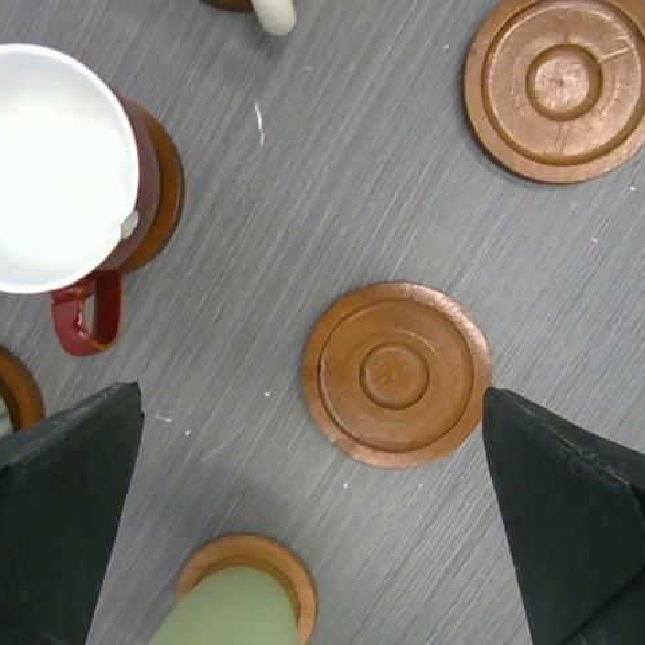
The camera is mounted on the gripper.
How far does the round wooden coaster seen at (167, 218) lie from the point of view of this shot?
It's about 33.6 centimetres away.
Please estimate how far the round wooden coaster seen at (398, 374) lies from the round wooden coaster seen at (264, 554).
Around 14.0 centimetres, point to point.
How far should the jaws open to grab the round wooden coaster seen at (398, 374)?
10.8 centimetres or so.
